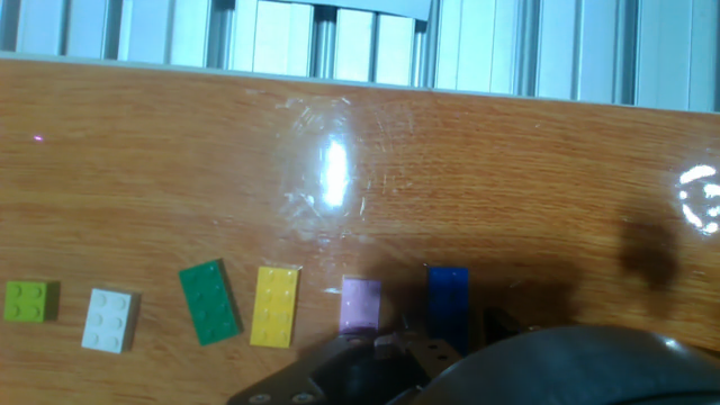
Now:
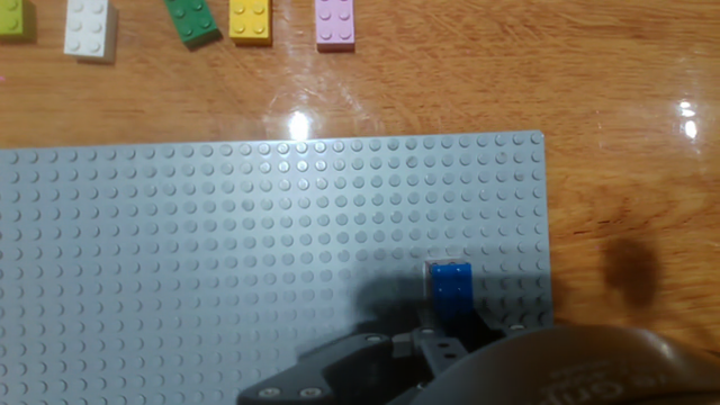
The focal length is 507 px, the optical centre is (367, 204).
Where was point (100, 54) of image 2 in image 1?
[118, 350]
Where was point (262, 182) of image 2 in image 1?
out of view
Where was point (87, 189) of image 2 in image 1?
out of view
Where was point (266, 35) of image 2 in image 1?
[286, 344]
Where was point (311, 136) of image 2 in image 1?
out of view
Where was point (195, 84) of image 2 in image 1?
[209, 376]
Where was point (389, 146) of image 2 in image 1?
out of view
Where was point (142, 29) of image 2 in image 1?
[163, 315]
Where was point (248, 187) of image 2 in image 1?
out of view
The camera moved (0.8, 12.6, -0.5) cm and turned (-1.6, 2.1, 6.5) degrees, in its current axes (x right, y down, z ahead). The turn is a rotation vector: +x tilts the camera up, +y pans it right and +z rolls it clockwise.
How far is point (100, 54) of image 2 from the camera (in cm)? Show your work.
Match in image 1: (118, 350)
Lens distortion: small
Corrected for the turn = (118, 350) rotated by (1.6, -2.1, -6.5) degrees = (114, 366)
Disparity in y = 366 - 54 = 312 px
Pixels from centre = 366 - 204 = 162 px
Depth = (focal length * move down - pixels from centre * move ahead) / disparity = (507 * 12.6 - 162 * (-0.5)) / 312 = (6388.2 - (-81)) / 312 = 6469.2 / 312 = 20.7 cm
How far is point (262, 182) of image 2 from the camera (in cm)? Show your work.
Match in image 1: out of view, so can't triangulate
Estimated depth ~ 22.0 cm
